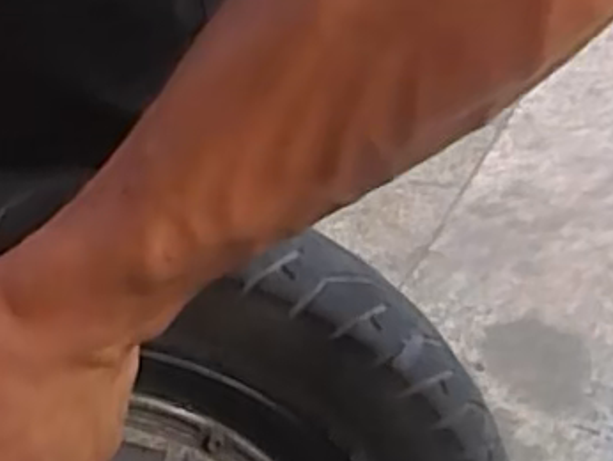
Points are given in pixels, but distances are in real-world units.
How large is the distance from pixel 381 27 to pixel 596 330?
650mm

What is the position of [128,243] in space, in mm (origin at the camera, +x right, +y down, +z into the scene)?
(-49, 4, 287)

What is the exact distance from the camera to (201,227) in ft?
0.93

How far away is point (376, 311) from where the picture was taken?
384mm

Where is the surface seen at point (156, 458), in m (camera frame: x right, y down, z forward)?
(-0.056, 0.085, 0.390)

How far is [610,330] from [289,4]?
2.124 feet

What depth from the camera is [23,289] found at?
0.30 meters

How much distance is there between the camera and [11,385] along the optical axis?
1.007 feet

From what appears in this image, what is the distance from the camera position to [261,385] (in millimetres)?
388

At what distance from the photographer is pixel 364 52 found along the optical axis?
9.97 inches

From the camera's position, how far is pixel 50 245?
0.992ft

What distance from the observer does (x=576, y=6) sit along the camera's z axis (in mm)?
240

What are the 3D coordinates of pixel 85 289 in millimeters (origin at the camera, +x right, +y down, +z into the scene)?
(-62, 17, 294)

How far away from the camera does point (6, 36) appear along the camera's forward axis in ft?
1.15

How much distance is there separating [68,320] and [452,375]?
0.520 feet
